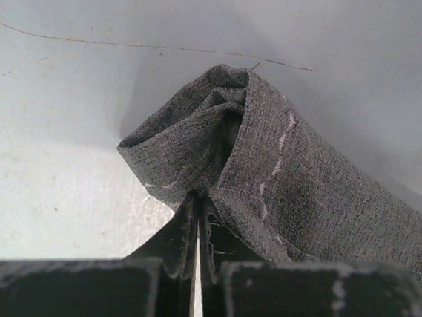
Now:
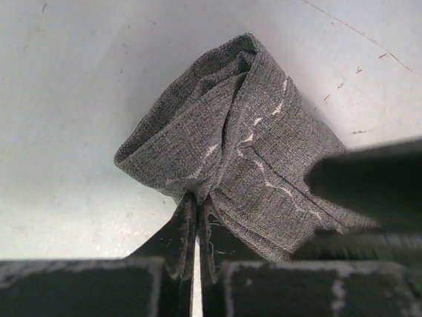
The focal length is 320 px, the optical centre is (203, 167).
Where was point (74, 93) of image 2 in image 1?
out of view
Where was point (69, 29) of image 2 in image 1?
out of view
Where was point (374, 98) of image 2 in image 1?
hidden
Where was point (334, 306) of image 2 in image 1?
on the gripper
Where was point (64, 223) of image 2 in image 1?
out of view
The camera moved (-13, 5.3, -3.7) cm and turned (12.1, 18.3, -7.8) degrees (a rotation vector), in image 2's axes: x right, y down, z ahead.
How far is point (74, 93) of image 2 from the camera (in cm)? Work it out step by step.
Same point in image 1: out of view, so can't triangulate
Depth: about 13.8 cm
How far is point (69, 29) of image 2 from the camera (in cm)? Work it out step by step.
Same point in image 1: out of view, so can't triangulate
Depth: about 13.1 cm
